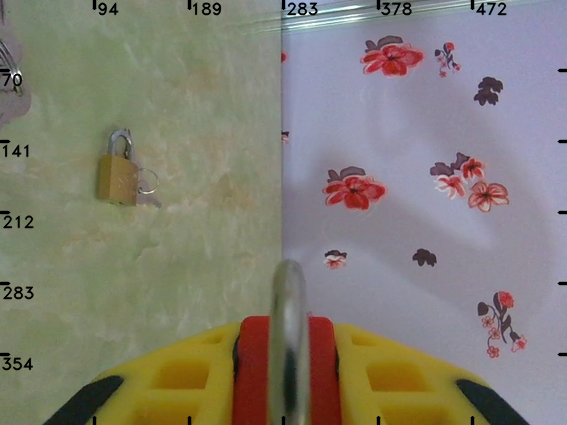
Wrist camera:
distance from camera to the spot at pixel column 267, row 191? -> That's 0.544 m.
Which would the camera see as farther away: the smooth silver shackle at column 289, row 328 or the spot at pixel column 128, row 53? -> The spot at pixel column 128, row 53 is more distant.
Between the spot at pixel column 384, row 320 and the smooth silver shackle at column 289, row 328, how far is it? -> It comes to 0.645 m.
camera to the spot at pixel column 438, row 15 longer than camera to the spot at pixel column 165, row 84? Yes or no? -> Yes
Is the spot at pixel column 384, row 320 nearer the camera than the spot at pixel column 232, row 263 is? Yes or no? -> No
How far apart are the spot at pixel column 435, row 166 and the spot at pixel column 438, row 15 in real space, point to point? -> The distance is about 0.305 m.
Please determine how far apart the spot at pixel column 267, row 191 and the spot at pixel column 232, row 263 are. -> 0.183 m or so.
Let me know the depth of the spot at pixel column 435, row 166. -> The spot at pixel column 435, row 166 sits about 0.659 m away.
